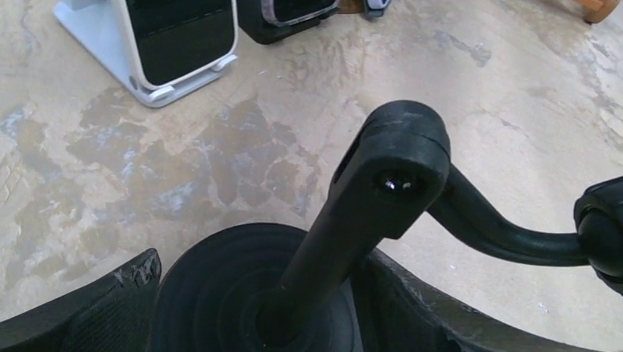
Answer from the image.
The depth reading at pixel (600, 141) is 37.4 cm.
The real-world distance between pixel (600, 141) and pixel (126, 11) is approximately 37.6 cm.
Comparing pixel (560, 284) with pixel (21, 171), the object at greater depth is pixel (560, 284).
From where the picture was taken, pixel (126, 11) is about 21.0 cm away.
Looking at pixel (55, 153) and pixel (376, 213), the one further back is pixel (55, 153).
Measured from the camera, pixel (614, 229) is 10.0 cm away.
